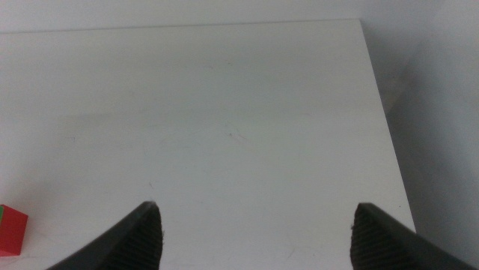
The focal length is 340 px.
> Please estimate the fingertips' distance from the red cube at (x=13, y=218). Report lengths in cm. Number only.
41.3
